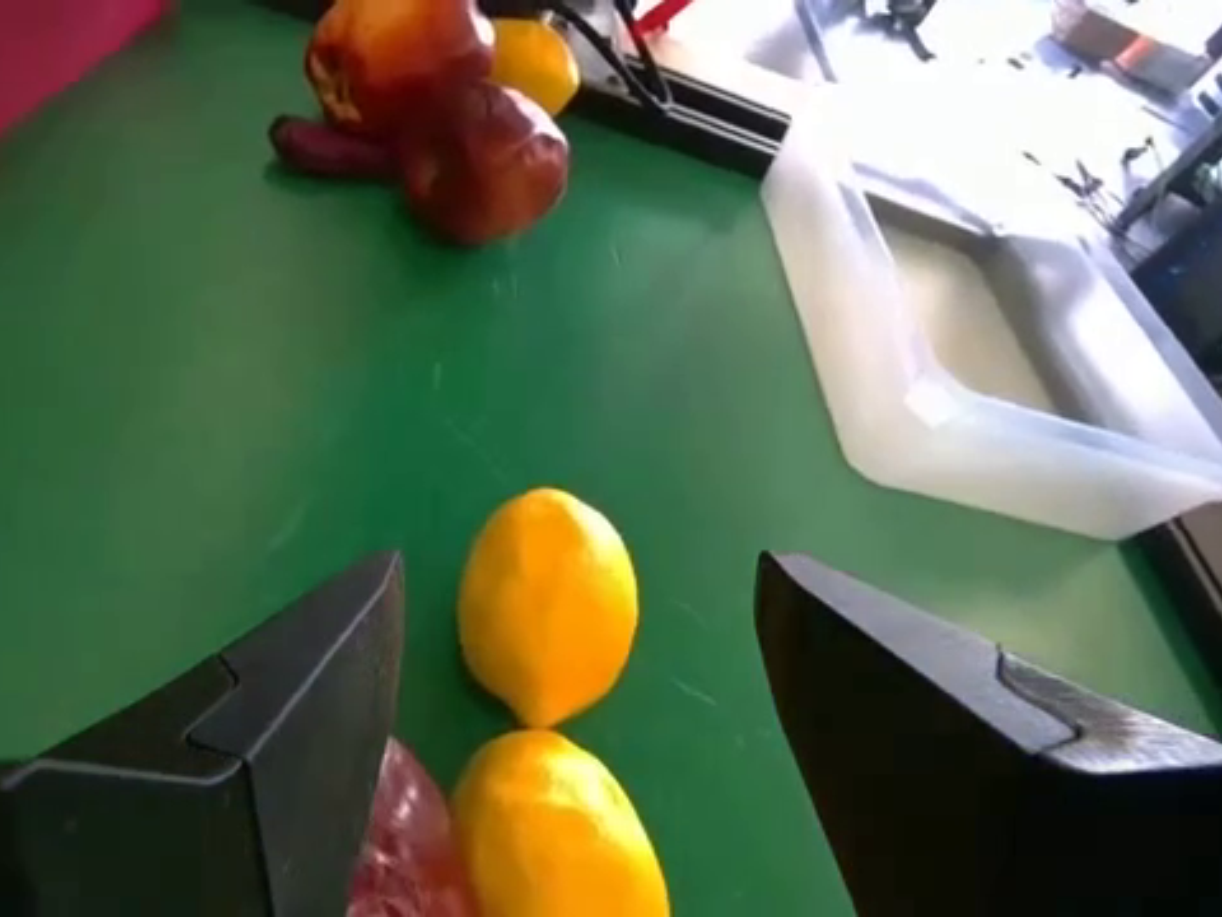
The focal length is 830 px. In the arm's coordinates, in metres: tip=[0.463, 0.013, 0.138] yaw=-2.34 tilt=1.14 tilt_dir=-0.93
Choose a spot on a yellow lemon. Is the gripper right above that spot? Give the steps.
Yellow lemon: pixel (535, 67)
Spot straight below the gripper: (438, 831)
Error right in the image ≈ 0.017 m
Error up in the image ≈ 0.368 m
Image right, in the arm's axes = (cos(yaw), sin(yaw)) = (cos(-2.34), sin(-2.34)) = (-0.696, -0.718)
Image up, in the arm's axes = (-sin(yaw), cos(yaw)) = (0.718, -0.696)
Move = error right · image right + error up · image up = 0.017 · (-0.696, -0.718) + 0.368 · (0.718, -0.696) = (0.252, -0.268) m
Goal = tip + move = (0.463, 0.013) + (0.252, -0.268) = (0.715, -0.255) m
Distance to move = √(0.252² + (-0.268)²) = 0.368 m
Lined up (within 0.02 m)? 0.368 ≥ 0.02, so no
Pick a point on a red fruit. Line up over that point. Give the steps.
Red fruit: pixel (484, 154)
Spot straight below the gripper: (438, 831)
Error right in the image ≈ -0.006 m, ignoring height (the point only appears right of the landing spot because of the viewpoint)
Error up in the image ≈ 0.263 m
Image right, in the arm's axes = (cos(yaw), sin(yaw)) = (cos(-2.34), sin(-2.34)) = (-0.696, -0.718)
Image up, in the arm's axes = (-sin(yaw), cos(yaw)) = (0.718, -0.696)
Move = error right · image right + error up · image up = -0.006 · (-0.696, -0.718) + 0.263 · (0.718, -0.696) = (0.193, -0.179) m
Goal = tip + move = (0.463, 0.013) + (0.193, -0.179) = (0.656, -0.166) m
Distance to move = √(0.193² + (-0.179)²) = 0.263 m
Lined up to begin with (within 0.02 m)? 0.263 ≥ 0.02, so no
